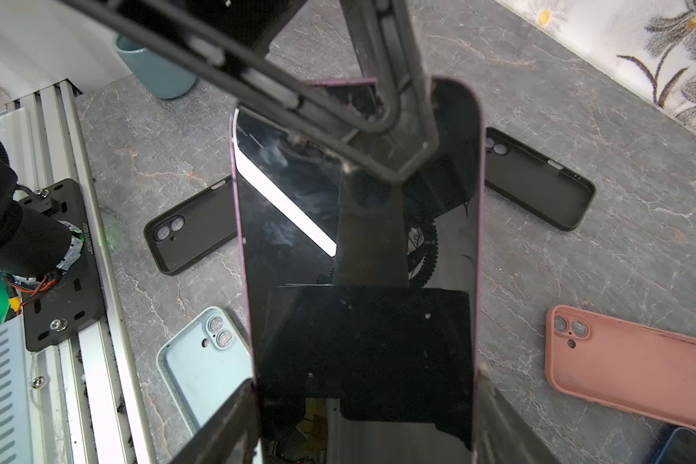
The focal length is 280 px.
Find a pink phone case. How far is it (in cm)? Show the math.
Location: (644, 370)
Edge pixels: (631, 412), (654, 328)
Size in the image = √((654 − 631)² + (412 − 328)²) = 87 px
Actual size ≈ 8.0 cm
Distance = focal length × actual size ÷ size in the image = 280 × 8.0 ÷ 87 = 25.7 cm
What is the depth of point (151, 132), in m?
0.405
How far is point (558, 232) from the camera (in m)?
0.317
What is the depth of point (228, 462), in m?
0.070
